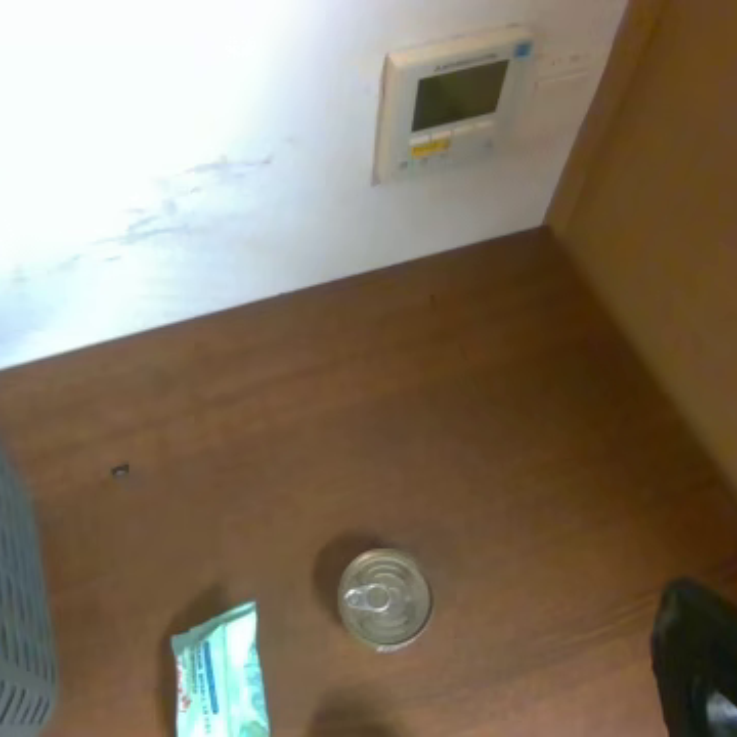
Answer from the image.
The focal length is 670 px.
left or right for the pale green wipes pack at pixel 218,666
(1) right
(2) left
2
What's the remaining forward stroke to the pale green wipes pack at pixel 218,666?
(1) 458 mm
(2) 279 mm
2
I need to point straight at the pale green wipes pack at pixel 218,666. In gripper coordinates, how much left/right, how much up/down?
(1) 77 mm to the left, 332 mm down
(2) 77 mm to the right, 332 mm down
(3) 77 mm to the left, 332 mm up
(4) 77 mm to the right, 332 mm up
1
